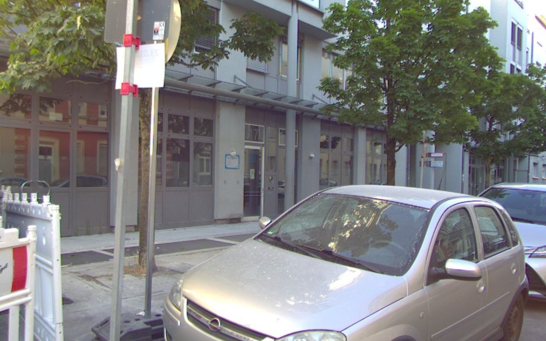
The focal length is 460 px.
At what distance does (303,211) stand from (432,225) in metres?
1.05

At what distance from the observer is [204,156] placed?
13338 mm

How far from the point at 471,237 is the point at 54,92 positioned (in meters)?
8.43

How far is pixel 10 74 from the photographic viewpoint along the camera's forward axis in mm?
4870

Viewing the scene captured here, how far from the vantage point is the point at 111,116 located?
1029 centimetres

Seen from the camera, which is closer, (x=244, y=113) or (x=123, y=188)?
(x=123, y=188)

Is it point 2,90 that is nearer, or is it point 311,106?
point 2,90

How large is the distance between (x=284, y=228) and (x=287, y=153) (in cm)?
1056

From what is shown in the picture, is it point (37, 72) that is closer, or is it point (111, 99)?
point (37, 72)

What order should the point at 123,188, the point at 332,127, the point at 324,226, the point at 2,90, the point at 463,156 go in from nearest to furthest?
the point at 123,188 < the point at 324,226 < the point at 2,90 < the point at 332,127 < the point at 463,156

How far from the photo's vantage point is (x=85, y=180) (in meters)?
9.77

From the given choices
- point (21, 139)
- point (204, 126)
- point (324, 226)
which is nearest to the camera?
point (324, 226)

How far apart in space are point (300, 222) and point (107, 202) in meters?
7.52

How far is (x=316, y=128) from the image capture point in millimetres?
16626

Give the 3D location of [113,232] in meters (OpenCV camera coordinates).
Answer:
(-3.67, 1.38, 10.11)

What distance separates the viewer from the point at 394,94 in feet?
35.4

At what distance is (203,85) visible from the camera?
10.8m

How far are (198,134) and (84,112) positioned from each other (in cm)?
503

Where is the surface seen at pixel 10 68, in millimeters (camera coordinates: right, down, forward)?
(-2978, -1132, 4851)

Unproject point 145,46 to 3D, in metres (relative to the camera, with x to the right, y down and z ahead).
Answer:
(-0.66, -0.62, 2.31)

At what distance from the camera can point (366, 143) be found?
23713mm

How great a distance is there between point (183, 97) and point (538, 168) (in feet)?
135

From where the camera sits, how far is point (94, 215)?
9.78m
